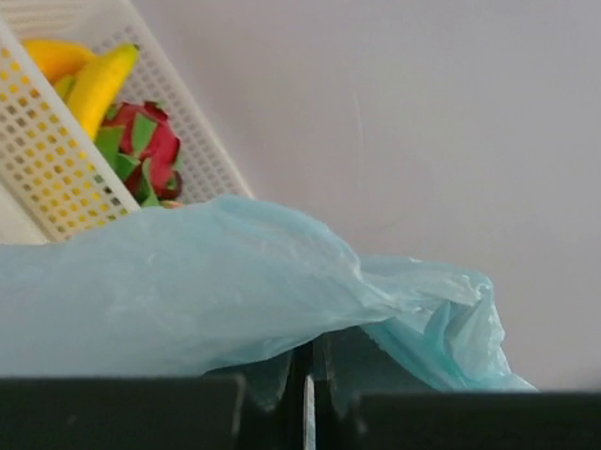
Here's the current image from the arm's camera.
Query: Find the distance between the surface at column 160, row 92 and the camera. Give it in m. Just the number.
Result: 0.588
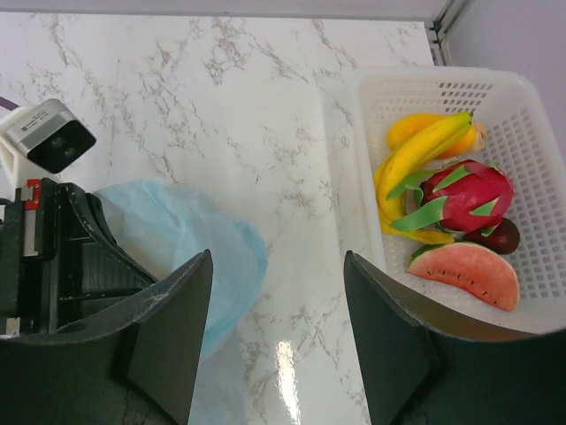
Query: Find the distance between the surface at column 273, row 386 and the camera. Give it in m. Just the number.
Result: 0.413
